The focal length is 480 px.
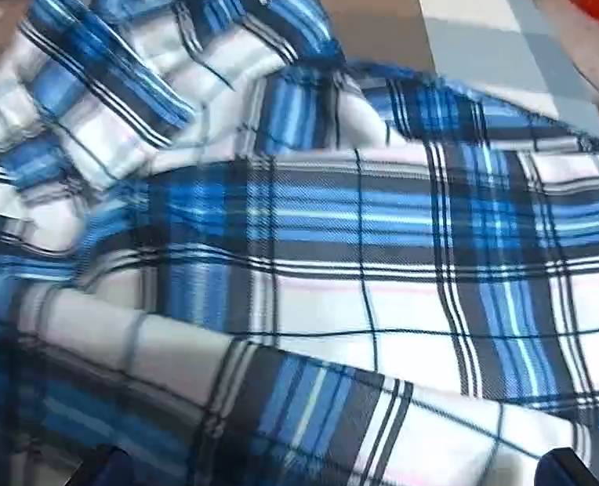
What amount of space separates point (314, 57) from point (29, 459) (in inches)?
7.59

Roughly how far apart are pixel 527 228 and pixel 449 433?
0.260 ft

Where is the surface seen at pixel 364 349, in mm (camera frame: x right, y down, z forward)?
(19, 30, 137)

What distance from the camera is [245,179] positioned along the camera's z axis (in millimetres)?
161

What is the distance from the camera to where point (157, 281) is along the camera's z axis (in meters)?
0.148

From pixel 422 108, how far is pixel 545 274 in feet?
0.307

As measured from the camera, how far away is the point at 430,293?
148mm

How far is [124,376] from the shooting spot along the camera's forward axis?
0.127 metres

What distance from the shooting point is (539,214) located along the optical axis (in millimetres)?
158

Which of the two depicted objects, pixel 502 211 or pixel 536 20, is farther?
pixel 536 20

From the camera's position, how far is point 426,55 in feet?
0.806

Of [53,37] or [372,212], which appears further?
[53,37]

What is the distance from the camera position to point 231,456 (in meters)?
0.118

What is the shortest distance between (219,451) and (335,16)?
0.240 m

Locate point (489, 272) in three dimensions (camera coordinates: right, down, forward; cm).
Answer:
(6.2, 0.9, 15.1)

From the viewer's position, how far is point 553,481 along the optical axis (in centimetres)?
8.8

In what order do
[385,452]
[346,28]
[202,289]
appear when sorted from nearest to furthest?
1. [385,452]
2. [202,289]
3. [346,28]

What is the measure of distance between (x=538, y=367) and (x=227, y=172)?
12.0 centimetres

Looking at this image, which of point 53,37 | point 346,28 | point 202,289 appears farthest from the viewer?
point 346,28

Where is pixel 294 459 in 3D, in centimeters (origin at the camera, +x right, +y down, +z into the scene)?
(-0.2, 5.5, 11.6)

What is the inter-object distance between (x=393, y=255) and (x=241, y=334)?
5.4 cm

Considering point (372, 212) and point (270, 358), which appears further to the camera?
point (372, 212)

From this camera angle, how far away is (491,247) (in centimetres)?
15.5
